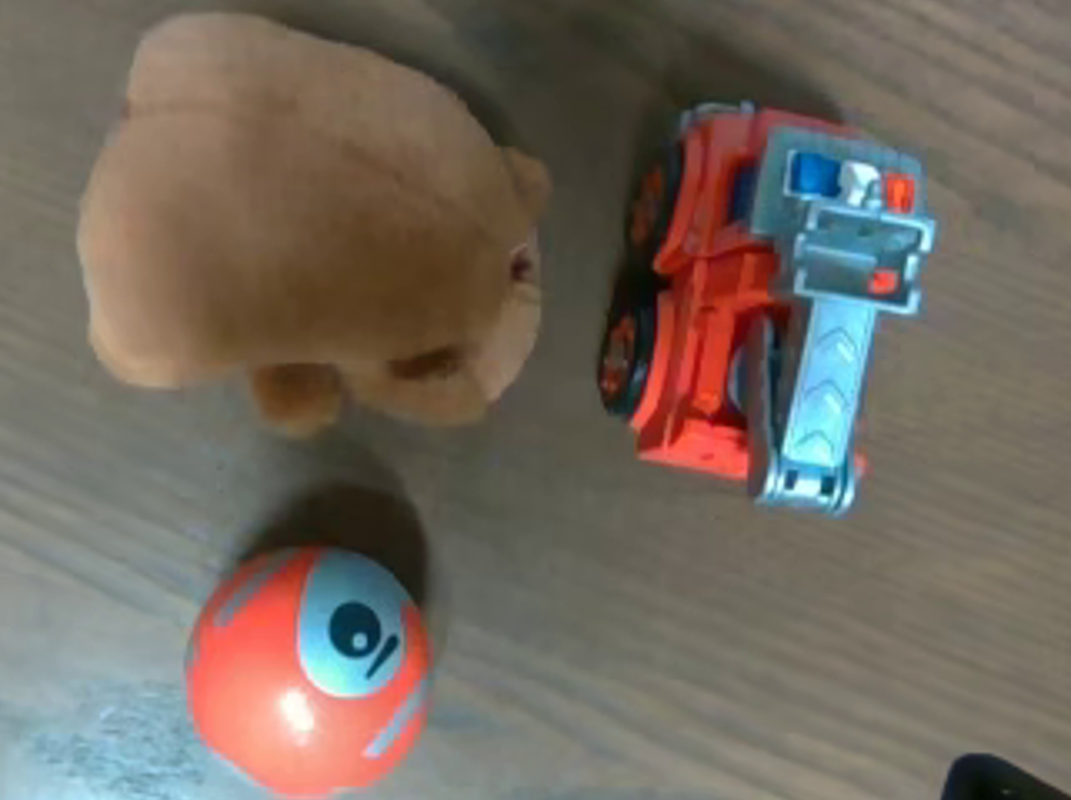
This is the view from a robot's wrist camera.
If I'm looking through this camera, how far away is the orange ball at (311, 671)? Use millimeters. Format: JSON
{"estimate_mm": 234}
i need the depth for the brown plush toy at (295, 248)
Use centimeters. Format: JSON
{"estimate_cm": 21.5}
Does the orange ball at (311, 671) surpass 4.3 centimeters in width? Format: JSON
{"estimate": true}
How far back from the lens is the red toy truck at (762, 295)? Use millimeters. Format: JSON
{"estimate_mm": 242}
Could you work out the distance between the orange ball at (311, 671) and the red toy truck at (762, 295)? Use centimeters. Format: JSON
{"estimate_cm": 13.0}
